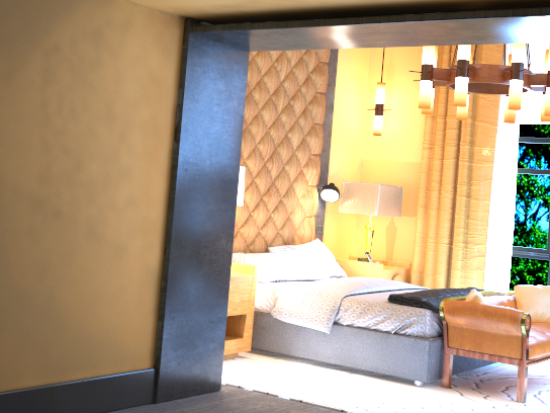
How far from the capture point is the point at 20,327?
4343 millimetres

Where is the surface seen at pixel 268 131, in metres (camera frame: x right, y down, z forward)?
(-0.06, -0.66, 7.81)

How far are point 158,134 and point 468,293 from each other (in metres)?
3.11

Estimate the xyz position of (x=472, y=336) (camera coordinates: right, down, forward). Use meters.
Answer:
(1.34, 0.88, 6.10)

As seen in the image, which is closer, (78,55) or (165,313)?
(78,55)

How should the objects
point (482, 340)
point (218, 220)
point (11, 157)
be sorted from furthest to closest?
point (482, 340)
point (218, 220)
point (11, 157)

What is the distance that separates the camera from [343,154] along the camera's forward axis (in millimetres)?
8998

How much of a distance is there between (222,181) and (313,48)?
976mm

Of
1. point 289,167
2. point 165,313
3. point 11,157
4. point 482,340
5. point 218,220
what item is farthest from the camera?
point 289,167

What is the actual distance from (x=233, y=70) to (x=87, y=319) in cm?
176

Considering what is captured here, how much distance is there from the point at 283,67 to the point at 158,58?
9.91 ft

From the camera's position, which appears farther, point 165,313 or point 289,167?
point 289,167

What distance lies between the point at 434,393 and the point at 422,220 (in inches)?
115

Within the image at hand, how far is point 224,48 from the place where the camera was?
5.38 meters

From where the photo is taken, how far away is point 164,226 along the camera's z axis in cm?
512

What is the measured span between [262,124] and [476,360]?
8.65ft

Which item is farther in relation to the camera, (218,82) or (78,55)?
(218,82)

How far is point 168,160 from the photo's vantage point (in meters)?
5.10

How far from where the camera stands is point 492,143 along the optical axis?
832cm

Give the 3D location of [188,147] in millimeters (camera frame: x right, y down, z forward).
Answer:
(-499, -342, 5176)

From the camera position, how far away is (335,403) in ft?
17.9

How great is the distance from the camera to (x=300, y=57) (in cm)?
813

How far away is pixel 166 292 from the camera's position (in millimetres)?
5117
